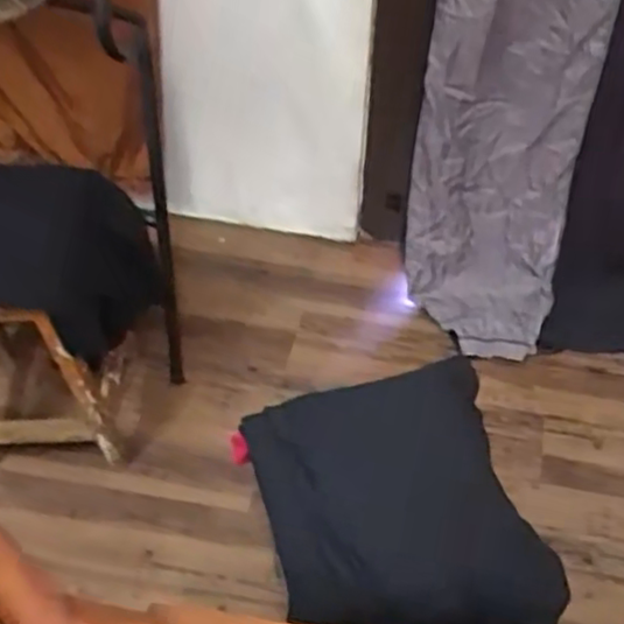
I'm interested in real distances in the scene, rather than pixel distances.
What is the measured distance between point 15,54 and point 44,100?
0.333ft

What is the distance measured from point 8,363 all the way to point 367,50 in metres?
1.08

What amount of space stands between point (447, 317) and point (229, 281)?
58.1cm

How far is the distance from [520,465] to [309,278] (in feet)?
2.46

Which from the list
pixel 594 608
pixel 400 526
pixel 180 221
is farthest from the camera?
pixel 180 221

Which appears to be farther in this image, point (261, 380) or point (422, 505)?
point (261, 380)

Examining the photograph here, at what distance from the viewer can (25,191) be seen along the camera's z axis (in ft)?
5.56

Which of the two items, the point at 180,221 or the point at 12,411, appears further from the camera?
the point at 180,221

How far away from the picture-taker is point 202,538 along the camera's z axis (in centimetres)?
156.8

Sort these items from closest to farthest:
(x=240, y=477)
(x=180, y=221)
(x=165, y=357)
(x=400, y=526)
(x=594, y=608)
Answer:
(x=400, y=526) → (x=594, y=608) → (x=240, y=477) → (x=165, y=357) → (x=180, y=221)

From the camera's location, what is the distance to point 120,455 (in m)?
1.72

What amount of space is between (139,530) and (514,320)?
1036 mm

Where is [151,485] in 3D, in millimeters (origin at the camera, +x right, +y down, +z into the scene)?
(-346, 378, 1673)

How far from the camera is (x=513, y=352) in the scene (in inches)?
74.15

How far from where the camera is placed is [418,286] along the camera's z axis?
2.06m

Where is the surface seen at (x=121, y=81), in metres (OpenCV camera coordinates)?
(-0.382, -0.465, 1.675)

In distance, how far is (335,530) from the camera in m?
1.03

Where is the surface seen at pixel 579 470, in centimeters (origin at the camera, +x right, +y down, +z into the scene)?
(62.3, 36.9, 171.3)

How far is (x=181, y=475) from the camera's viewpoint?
1.70 m

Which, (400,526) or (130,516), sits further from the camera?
(130,516)

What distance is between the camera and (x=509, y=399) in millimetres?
1836

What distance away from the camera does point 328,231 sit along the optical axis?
2191 mm

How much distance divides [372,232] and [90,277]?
802 mm
